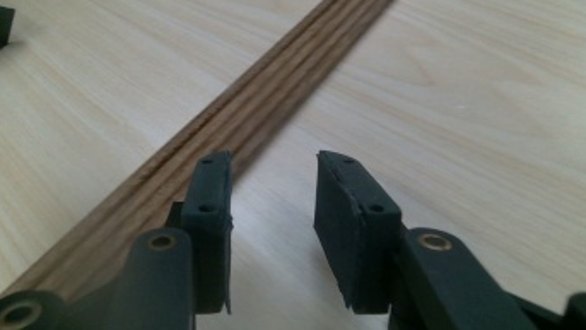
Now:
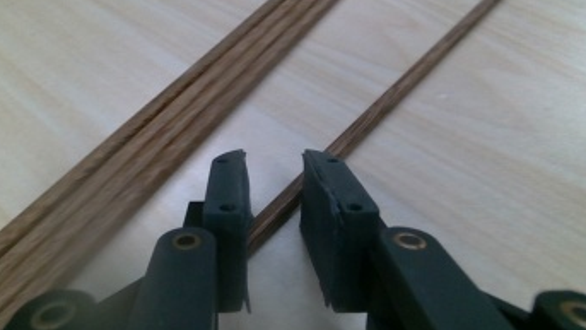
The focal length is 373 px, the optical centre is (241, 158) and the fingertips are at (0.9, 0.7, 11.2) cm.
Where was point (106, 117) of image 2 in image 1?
[157, 131]
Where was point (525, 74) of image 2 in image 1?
[540, 84]
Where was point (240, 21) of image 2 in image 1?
[272, 44]
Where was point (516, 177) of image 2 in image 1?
[532, 180]
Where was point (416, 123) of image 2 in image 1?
[434, 132]
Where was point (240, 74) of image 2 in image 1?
[273, 91]
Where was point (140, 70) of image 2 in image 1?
[185, 90]
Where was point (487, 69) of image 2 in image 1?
[503, 81]
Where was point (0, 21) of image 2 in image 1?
[62, 50]
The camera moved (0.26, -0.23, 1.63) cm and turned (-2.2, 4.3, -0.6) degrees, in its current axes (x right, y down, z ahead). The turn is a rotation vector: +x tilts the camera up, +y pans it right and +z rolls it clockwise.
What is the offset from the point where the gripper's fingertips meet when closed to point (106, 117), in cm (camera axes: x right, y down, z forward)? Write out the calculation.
Match in image 1: (157, 131)
Lens distortion: small
With the camera's turn undone = (157, 131) rotated by (2.2, -4.3, 0.6) degrees = (127, 115)
Parallax in x = 127 - 106 = 21 px
Pixels from centre = 127 - 241 = -114 px
Depth = (focal length * move right - pixels from centre * move ahead) / parallax = (373 * 0.26 - (-114) * 1.63) / 21 = (96.98 - (-185.82)) / 21 = 282.8 / 21 = 13.5 cm
Right of the camera = (x - centre x) * depth / focal length = (106 - 241) * 13.5 / 373 = -4.9 cm
Down from the camera = (y - centre y) * depth / focal length = (117 - 158) * 13.5 / 373 = -1.5 cm
From the fingertips = (right, down, depth) - fingertips = (-4.9, -1.5, 13.5) - (0.9, 0.7, 11.2) = (-5.8, -2.2, 2.3) cm
If I closed now, would that point be between the fingertips? no
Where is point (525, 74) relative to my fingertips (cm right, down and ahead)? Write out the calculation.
Match in image 1: (540, 84)
Lens distortion: small
With the camera's turn undone = (540, 84) rotated by (2.2, -4.3, 0.6) degrees = (499, 76)
Parallax in x = 499 - 525 = -26 px
Pixels from centre = 499 - 241 = 258 px
Depth = (focal length * move right - pixels from centre * move ahead) / parallax = (373 * 0.26 - 258 * 1.63) / (-26) = (96.98 - 420.54) / (-26) = -323.56 / (-26) = 12.4 cm
Right of the camera = (x - centre x) * depth / focal length = (525 - 241) * 12.4 / 373 = 9.4 cm
Down from the camera = (y - centre y) * depth / focal length = (74 - 158) * 12.4 / 373 = -2.8 cm
From the fingertips = (right, down, depth) - fingertips = (9.4, -2.8, 12.4) - (0.9, 0.7, 11.2) = (8.5, -3.5, 1.2) cm
If I closed now, would that point be between the fingertips? no
